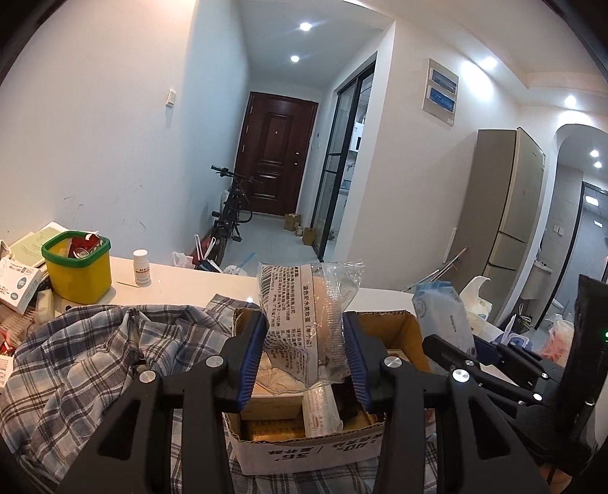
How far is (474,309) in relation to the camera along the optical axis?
38.2cm

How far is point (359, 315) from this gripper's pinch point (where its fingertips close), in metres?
0.125

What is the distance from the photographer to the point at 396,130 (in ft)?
4.403

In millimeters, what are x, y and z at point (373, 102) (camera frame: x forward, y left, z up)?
(1396, -517, 1138)

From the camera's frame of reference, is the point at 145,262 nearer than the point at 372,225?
Yes

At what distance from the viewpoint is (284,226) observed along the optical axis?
357.9cm

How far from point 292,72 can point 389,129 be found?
246.2 cm

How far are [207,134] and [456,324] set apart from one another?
2175mm

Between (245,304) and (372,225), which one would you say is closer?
(245,304)

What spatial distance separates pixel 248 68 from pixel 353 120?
1.821 meters

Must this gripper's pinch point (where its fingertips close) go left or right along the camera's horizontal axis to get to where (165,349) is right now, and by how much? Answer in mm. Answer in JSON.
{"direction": "left", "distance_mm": 149}

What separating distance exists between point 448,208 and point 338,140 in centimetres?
153.8

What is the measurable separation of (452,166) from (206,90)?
79.47 inches

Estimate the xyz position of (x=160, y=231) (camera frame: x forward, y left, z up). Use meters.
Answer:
(1.214, 0.864, 0.153)

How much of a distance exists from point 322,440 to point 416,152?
1.751m

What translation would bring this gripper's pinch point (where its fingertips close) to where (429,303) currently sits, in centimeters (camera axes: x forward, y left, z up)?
(4.0, -10.5, -0.4)

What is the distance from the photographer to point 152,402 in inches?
1.93

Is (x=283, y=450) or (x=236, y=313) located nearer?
(x=283, y=450)

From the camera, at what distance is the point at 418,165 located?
1.452 m

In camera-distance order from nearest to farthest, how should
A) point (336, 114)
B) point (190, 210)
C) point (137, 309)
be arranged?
point (137, 309)
point (190, 210)
point (336, 114)

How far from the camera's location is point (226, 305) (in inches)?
14.53

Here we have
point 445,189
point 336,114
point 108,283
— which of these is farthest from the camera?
point 336,114

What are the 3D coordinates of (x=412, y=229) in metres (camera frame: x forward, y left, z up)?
(1.646, -0.836, 0.209)

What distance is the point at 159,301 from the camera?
1.103 feet

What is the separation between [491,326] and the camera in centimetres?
45.6

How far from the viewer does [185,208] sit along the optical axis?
1.637 m

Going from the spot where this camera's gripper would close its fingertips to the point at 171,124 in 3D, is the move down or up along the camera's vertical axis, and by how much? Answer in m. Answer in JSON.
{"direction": "up", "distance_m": 0.783}
